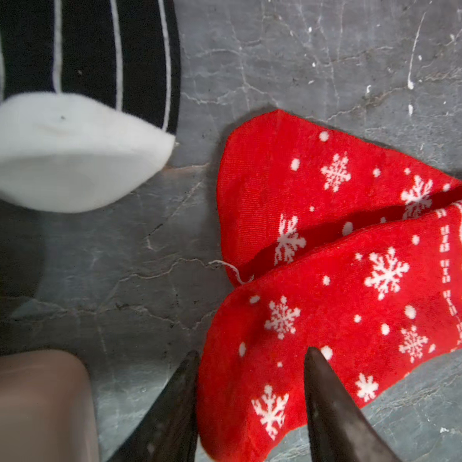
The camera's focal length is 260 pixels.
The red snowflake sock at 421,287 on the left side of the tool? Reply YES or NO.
NO
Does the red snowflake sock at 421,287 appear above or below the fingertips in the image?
above
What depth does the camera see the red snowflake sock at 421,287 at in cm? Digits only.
13.1
